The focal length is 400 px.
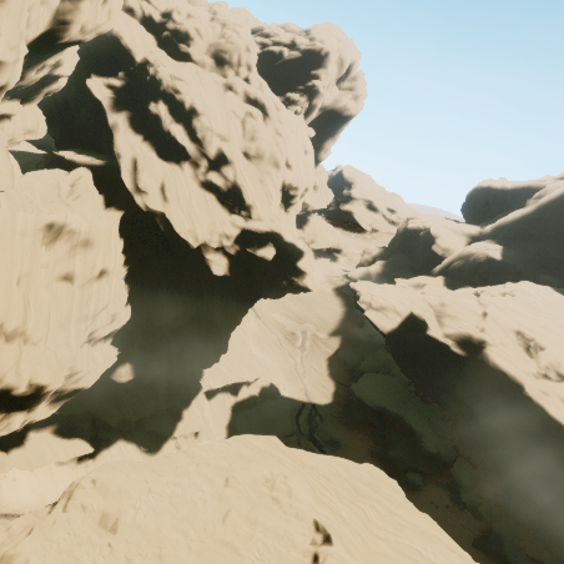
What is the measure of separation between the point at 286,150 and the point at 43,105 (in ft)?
89.8

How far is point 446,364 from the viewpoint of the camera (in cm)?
4196

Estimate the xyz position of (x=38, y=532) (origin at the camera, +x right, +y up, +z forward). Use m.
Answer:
(-10.65, -10.82, 19.96)

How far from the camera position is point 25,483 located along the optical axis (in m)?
31.0

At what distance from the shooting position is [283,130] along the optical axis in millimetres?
46337

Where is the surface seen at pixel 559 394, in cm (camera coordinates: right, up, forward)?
(2521, -1006, 3579)

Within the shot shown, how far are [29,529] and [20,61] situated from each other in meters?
24.6

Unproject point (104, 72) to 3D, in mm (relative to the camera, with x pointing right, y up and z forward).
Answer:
(-19217, 22843, 42482)

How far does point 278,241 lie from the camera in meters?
40.8

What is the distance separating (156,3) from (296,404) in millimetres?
54489

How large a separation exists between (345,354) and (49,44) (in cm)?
5365

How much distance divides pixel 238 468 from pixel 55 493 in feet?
53.6

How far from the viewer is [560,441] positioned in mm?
33085

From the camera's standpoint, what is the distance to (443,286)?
63.5 metres

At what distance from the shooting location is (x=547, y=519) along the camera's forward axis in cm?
3143

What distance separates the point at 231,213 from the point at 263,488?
2604cm

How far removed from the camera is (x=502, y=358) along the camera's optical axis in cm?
3840

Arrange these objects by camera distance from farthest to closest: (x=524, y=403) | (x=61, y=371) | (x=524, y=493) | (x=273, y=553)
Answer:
(x=524, y=403) → (x=524, y=493) → (x=61, y=371) → (x=273, y=553)

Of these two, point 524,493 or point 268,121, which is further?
point 268,121

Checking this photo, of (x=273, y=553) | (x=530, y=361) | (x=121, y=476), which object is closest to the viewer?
(x=273, y=553)

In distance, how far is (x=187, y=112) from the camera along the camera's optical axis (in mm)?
41267

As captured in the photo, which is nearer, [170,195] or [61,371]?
[61,371]

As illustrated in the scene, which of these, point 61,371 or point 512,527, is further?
point 512,527
